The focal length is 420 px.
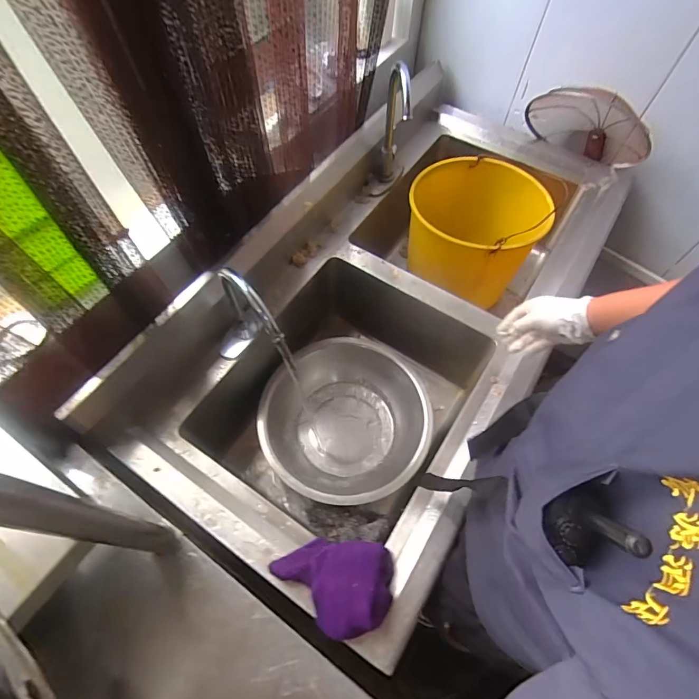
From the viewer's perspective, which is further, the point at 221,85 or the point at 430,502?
the point at 430,502

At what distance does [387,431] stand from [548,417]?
0.61 meters

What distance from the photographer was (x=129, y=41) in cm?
42.6

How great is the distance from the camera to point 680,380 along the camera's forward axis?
10.58 inches

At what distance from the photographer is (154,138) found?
0.55 m

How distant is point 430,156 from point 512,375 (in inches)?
26.44

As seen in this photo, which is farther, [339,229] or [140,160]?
[339,229]

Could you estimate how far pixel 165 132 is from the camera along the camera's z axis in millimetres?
548

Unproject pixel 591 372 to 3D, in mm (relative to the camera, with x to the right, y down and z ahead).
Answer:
(216, 20, 377)

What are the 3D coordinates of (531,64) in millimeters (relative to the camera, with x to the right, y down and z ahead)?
(433, -678, 1007)

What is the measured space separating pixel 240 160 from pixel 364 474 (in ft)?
2.25

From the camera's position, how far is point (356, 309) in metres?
1.05

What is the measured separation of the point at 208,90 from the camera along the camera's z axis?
1.965 ft

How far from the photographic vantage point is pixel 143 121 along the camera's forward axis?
526 millimetres

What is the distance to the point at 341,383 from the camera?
106.5 centimetres

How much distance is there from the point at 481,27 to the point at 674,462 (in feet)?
4.65

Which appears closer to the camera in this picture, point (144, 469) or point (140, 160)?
point (140, 160)

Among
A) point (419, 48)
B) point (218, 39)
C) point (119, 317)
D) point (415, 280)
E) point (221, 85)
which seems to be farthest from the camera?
point (419, 48)

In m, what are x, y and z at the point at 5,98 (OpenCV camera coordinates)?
(-0.297, -0.217, 0.365)

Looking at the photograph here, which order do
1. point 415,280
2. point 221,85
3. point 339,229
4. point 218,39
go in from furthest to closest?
1. point 339,229
2. point 415,280
3. point 221,85
4. point 218,39

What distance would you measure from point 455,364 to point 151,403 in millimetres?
747

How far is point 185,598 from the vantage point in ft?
1.99

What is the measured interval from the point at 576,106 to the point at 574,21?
6.74 inches
